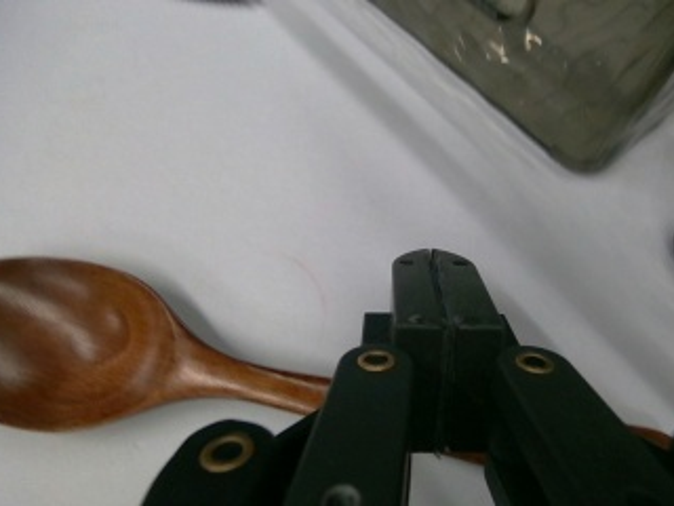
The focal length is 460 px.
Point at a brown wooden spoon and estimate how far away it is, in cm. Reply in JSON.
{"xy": [53, 338], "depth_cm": 10.9}
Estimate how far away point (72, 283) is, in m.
0.12
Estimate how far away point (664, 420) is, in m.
0.11
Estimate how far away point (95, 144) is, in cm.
15.0
